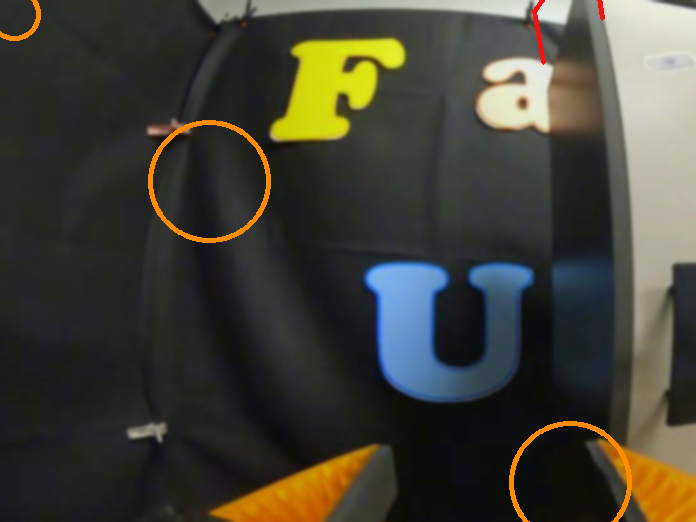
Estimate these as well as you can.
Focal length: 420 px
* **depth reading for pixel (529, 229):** 75 cm.
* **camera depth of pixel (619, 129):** 27 cm.
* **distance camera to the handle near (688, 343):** 22 cm.
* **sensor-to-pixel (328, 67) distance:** 88 cm.
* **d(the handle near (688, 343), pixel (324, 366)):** 68 cm.
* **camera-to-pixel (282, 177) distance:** 87 cm.
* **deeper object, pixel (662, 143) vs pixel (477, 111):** Pixel (477, 111).
